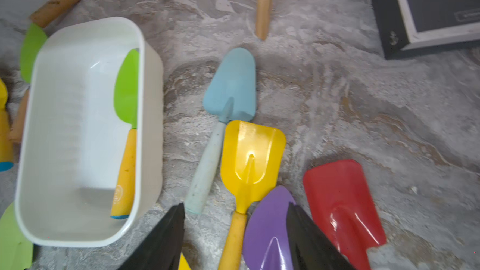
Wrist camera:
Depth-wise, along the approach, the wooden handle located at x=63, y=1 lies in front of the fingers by 29.9 cm.
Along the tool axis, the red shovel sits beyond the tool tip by 7.2 cm.
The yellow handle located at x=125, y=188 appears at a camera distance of 22.2 cm.
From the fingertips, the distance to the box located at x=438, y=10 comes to 26.9 cm.
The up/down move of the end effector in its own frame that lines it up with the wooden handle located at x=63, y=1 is 10.6 cm up.
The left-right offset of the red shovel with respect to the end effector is 11.9 cm right.
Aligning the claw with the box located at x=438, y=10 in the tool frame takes 20.5 cm right and 9.0 cm up.
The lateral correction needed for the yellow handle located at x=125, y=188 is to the left.
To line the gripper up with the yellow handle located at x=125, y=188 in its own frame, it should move 13.7 cm left and 9.1 cm down.
